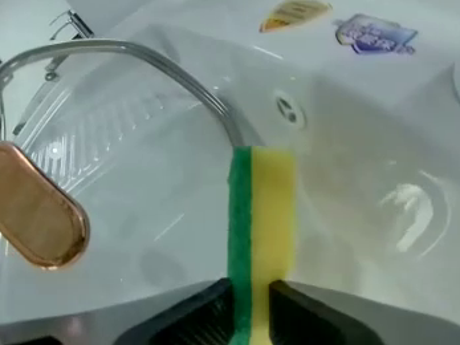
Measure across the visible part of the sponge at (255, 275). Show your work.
Actual size ≈ 3.1 cm
Opposite edges: (229, 275), (286, 276)
Apparent size = √((286 − 229)² + (276 − 275)²) = 57 px
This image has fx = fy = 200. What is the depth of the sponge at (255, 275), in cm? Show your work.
Distance from the camera = focal length × actual size / apparent size = 200 × 3.1 / 57 = 10.9 cm
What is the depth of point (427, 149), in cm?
5.6
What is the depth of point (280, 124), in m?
0.13
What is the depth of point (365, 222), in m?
0.12
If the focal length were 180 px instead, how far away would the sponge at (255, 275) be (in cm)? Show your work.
Distance from the camera = focal length × actual size / apparent size = 180 × 3.1 / 57 = 9.8 cm
